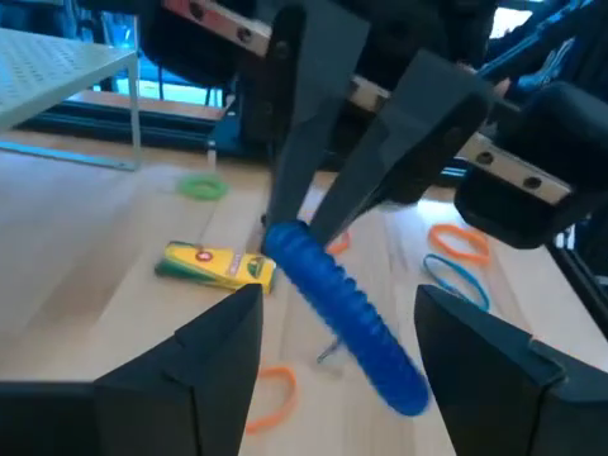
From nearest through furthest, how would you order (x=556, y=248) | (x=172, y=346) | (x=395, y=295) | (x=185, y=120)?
(x=172, y=346), (x=395, y=295), (x=556, y=248), (x=185, y=120)

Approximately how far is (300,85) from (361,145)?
1.04 inches

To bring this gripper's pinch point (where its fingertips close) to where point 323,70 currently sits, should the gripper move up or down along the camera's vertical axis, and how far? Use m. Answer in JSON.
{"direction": "up", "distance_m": 0.069}

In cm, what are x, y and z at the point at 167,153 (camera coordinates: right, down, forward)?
(-17.9, -9.7, 53.7)

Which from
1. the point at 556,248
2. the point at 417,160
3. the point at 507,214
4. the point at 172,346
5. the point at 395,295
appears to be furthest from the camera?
the point at 556,248

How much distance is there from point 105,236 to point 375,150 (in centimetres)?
34.1

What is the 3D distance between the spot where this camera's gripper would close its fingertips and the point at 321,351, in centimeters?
21.2

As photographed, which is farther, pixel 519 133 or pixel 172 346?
pixel 519 133

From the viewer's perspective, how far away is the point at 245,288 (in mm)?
102

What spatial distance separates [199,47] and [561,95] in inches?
5.34

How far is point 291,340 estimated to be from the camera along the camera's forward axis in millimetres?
314

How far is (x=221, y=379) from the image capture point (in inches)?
2.72

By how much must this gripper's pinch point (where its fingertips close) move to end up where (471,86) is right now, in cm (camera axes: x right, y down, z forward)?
(4.2, -6.3, 1.5)

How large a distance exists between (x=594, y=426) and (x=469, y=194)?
0.444 feet

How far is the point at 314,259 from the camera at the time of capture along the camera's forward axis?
101mm

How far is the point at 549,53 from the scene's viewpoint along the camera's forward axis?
1.563ft

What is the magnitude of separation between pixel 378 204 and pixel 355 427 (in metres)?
0.175

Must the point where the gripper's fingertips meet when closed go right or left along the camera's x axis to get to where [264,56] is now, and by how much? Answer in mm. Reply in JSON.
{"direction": "left", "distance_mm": 24}

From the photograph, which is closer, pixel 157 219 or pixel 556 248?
pixel 157 219

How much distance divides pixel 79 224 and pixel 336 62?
1.169ft

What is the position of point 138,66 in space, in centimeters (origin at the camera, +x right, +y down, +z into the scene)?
(-17.7, -17.3, 43.6)

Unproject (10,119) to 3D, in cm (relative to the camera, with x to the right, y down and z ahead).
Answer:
(-20.0, -7.4, 27.5)

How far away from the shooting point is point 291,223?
0.104 meters

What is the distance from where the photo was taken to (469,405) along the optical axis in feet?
0.258

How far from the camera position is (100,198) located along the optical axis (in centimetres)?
43.8

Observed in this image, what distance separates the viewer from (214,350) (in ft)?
0.223

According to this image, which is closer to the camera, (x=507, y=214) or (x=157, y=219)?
(x=507, y=214)
